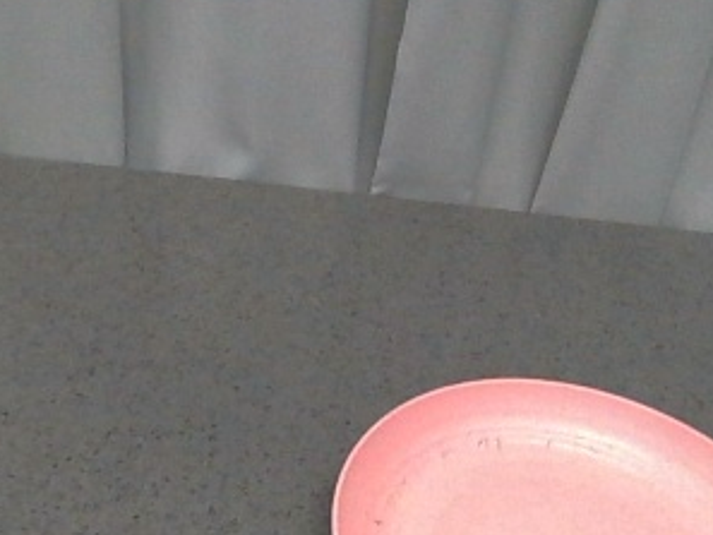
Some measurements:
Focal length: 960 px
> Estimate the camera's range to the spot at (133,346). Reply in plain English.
Looking through the camera, the spot at (133,346) is about 57.1 centimetres away.
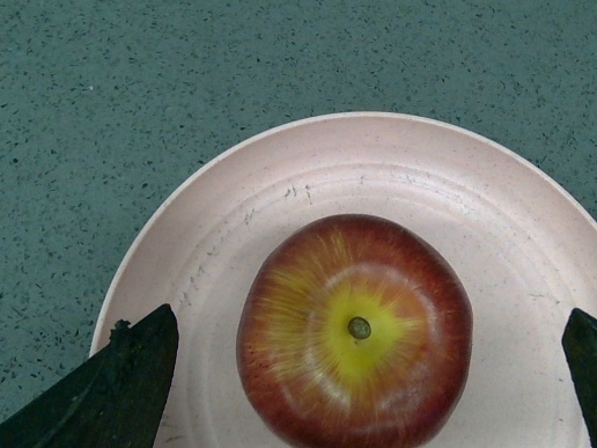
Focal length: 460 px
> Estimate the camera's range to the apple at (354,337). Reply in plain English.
Looking through the camera, the apple at (354,337) is about 13.1 centimetres away.
